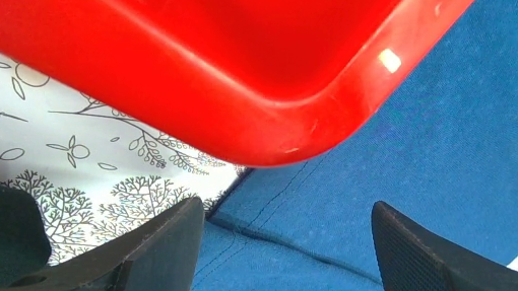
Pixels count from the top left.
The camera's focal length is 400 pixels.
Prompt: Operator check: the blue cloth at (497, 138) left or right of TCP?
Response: right

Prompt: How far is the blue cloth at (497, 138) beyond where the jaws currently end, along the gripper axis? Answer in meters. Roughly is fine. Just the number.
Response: 0.07

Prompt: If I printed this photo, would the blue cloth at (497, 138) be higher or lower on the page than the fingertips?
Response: higher

